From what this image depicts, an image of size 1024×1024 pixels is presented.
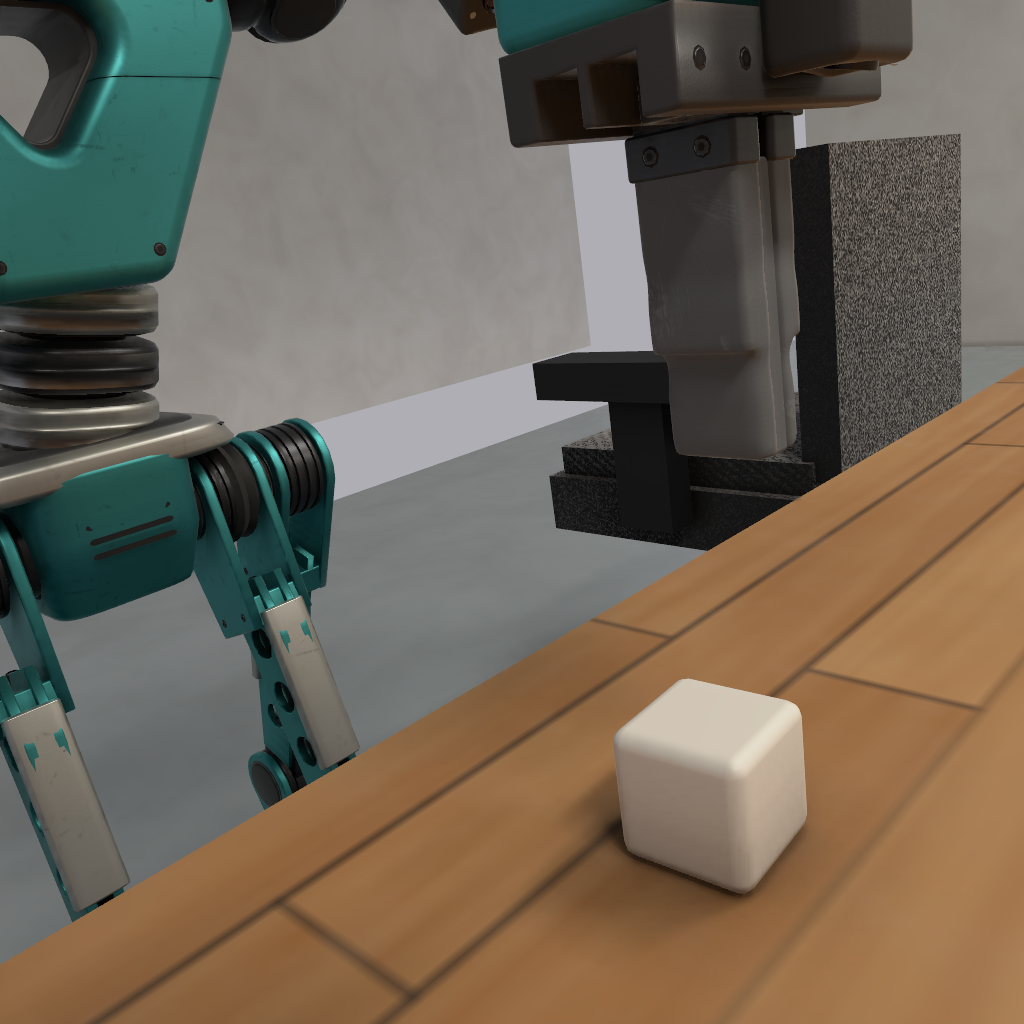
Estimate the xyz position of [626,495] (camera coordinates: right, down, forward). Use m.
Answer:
(0.182, -0.026, 1.509)

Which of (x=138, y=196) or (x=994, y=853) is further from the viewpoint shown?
(x=138, y=196)

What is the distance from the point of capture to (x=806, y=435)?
136.9cm

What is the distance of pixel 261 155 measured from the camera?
220.01 inches

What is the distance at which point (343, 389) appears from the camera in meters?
6.17

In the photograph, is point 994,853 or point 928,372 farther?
point 928,372

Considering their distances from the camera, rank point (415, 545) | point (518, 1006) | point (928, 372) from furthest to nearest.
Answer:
point (415, 545) → point (928, 372) → point (518, 1006)

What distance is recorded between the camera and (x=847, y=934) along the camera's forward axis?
0.26 meters

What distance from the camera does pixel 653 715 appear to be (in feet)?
0.97

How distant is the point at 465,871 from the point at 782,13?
257mm

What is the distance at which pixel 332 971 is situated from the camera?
10.72 inches

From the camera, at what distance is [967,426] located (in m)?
0.75

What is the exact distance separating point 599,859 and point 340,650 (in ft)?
7.35

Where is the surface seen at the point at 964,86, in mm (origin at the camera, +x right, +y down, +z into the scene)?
(2424, -2280, 5082)

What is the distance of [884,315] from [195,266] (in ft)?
15.54

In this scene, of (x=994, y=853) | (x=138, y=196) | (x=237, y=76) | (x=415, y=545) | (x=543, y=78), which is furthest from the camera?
(x=237, y=76)

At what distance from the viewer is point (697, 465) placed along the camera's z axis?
1.50 m

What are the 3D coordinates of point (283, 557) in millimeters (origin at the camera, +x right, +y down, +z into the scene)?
(-190, 38, 791)

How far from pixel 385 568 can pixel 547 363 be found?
167.9 centimetres

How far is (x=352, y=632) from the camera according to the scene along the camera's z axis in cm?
258.6

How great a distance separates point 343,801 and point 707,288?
0.23 meters

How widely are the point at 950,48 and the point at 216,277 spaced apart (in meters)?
4.22

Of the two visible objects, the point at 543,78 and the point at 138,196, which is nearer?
the point at 543,78
